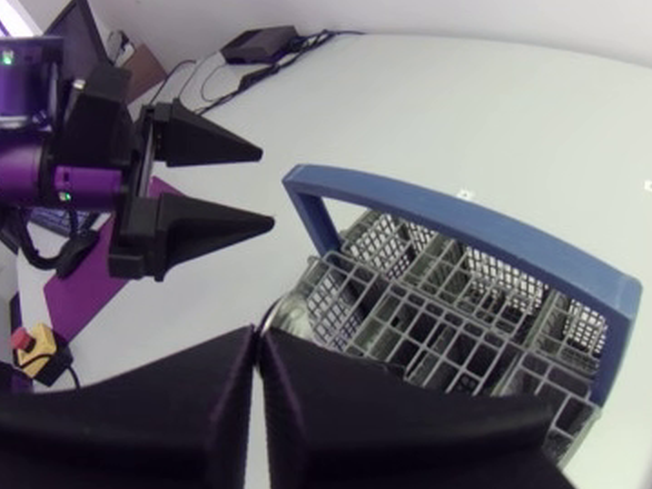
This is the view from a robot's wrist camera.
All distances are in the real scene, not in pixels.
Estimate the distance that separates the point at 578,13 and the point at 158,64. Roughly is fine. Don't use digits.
two thousand eighty-nine millimetres
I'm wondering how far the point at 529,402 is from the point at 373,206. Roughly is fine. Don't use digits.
one hundred fifty-six millimetres
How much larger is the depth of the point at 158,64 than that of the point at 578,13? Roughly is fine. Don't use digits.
one thousand four hundred ninety-one millimetres
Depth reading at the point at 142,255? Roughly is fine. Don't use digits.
two hundred eleven millimetres
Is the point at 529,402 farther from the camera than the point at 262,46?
no
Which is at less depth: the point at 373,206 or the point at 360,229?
the point at 373,206
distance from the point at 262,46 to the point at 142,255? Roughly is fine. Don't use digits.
eight hundred ninety millimetres
